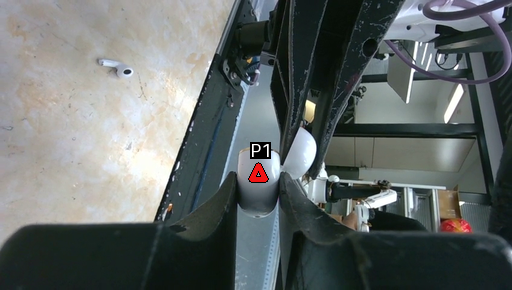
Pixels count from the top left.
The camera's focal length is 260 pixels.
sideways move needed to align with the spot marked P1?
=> Left by 0.1 cm.
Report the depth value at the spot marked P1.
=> 12.6 cm.
